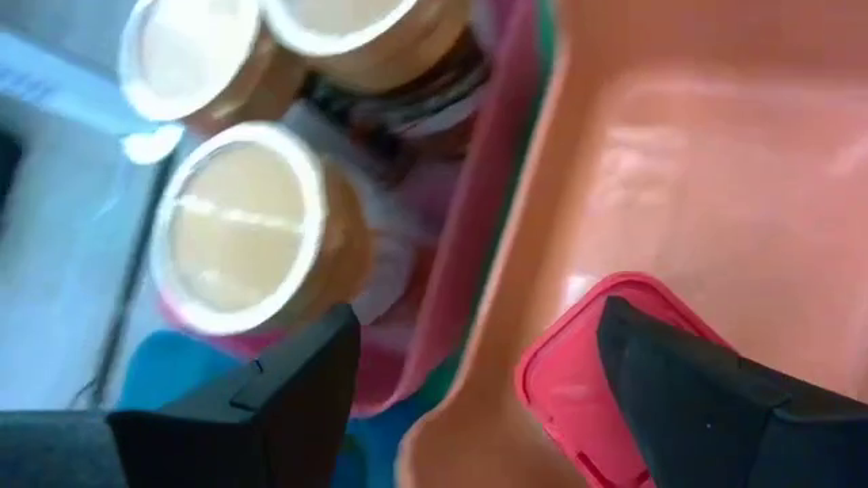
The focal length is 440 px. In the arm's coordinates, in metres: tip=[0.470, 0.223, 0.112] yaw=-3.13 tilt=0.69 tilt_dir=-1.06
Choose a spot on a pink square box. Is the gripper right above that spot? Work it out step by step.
Pink square box: at (592, 355)
Spot straight below the gripper: (533, 337)
Error right in the picture: about 0.026 m
Error up in the picture: about -0.007 m
Picture right, in the arm's axes = (cos(yaw), sin(yaw)) = (cos(-3.13), sin(-3.13)) = (-1.000, -0.012)
Picture up, in the arm's axes = (-sin(yaw), cos(yaw)) = (0.012, -1.000)
Move = error right * picture right + error up * picture up = 0.026 * (-1.000, -0.012) + (-0.007) * (0.012, -1.000) = (-0.026, 0.007) m
New position = tip + move = (0.470, 0.223) + (-0.026, 0.007) = (0.444, 0.230) m
Length of the move = sqrt((-0.026)^2 + 0.007^2) = 0.027 m
Lined up (within 0.02 m)? 0.027 >= 0.02, so no
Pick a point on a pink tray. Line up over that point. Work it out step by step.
Pink tray: at (475, 204)
Spot straight below the gripper: (533, 337)
Error right in the picture: about -0.008 m
Error up in the picture: about 0.041 m
Picture right, in the arm's axes = (cos(yaw), sin(yaw)) = (cos(-3.13), sin(-3.13)) = (-1.000, -0.012)
Picture up, in the arm's axes = (-sin(yaw), cos(yaw)) = (0.012, -1.000)
Move = error right * picture right + error up * picture up = -0.008 * (-1.000, -0.012) + 0.041 * (0.012, -1.000) = (0.008, -0.041) m
New position = tip + move = (0.470, 0.223) + (0.008, -0.041) = (0.478, 0.182) m
Length of the move = sqrt(0.008^2 + (-0.041)^2) = 0.042 m
Lined up to begin with (within 0.02 m)? 0.042 >= 0.02, so no
